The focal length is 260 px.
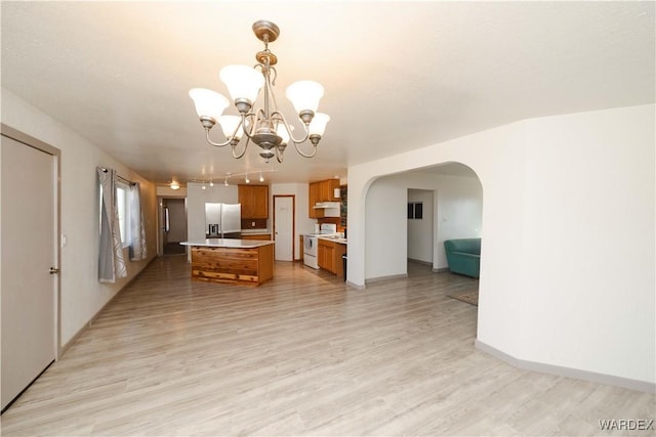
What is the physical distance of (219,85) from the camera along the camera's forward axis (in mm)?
1748

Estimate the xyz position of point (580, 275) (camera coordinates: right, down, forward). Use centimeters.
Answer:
(222, 50, 228)

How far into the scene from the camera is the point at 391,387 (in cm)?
214

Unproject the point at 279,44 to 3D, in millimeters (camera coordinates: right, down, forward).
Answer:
(-249, -892, 1332)

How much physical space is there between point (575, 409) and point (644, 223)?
5.10 ft

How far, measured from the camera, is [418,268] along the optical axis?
665 cm

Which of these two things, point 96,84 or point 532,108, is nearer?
point 96,84

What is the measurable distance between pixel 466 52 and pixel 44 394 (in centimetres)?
374

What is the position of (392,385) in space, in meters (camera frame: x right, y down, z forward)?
(0.53, 1.39, 2.16)

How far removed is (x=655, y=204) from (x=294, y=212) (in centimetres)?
671

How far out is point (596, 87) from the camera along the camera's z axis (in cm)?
175

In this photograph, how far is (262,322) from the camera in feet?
11.0

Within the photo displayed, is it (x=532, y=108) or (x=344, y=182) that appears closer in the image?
(x=532, y=108)

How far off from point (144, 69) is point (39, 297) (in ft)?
7.27

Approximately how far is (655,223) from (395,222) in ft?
12.0

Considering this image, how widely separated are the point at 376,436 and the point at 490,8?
2376 mm

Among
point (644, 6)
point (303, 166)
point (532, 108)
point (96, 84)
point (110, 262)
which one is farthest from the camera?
point (303, 166)

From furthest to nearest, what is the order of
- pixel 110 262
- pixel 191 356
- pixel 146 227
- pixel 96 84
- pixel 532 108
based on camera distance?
pixel 146 227
pixel 110 262
pixel 191 356
pixel 532 108
pixel 96 84

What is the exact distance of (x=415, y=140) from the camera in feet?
10.3

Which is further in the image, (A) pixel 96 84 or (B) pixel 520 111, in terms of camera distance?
(B) pixel 520 111

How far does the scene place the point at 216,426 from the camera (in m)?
1.73

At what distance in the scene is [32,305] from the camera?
2160mm

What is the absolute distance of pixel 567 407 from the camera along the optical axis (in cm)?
194
